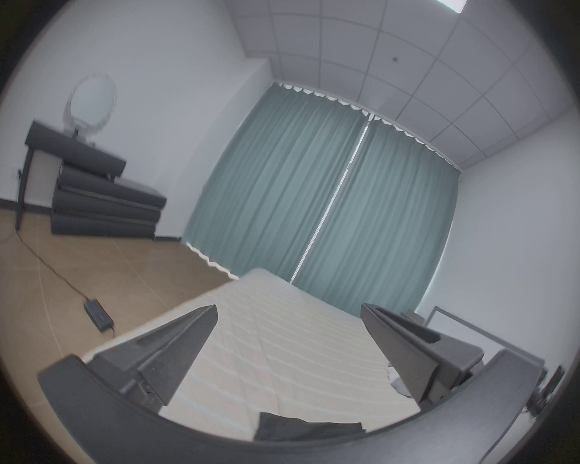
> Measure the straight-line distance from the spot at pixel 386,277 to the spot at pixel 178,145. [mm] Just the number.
3033
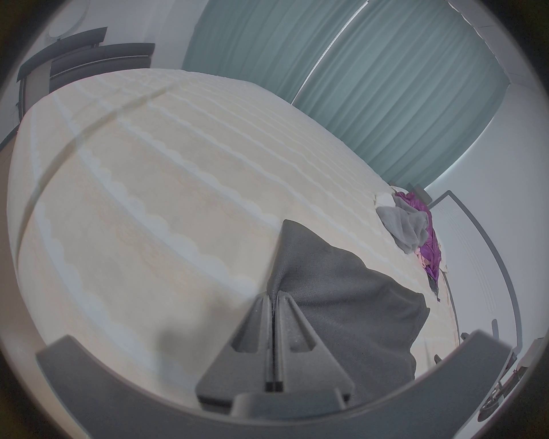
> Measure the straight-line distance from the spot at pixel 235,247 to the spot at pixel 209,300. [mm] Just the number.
49
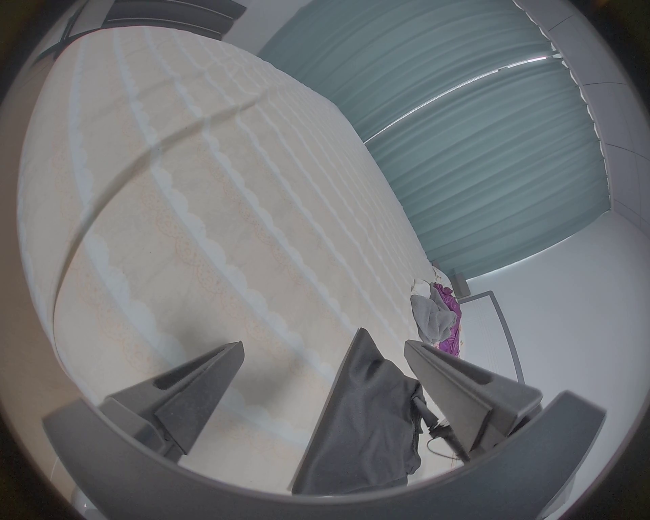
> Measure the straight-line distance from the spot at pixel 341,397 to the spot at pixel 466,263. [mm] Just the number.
1953
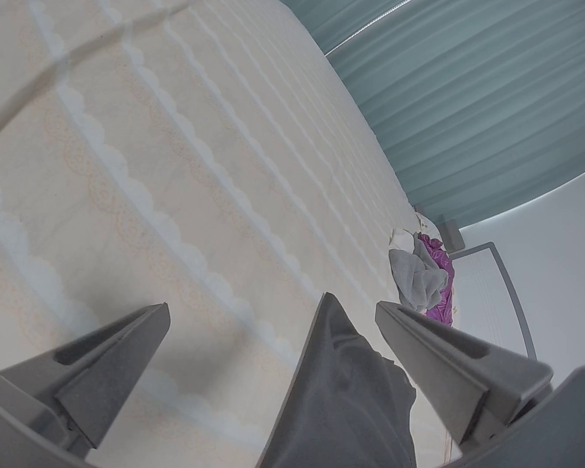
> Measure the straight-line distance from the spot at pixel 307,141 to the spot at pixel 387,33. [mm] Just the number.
1372
